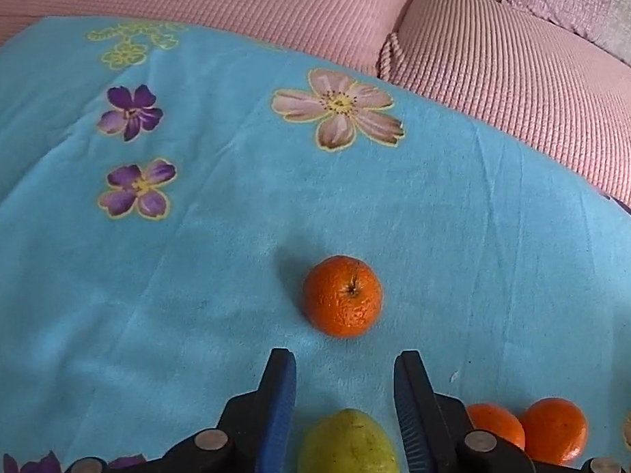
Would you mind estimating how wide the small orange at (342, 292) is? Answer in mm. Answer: 35
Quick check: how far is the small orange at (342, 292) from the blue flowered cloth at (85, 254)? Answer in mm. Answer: 123
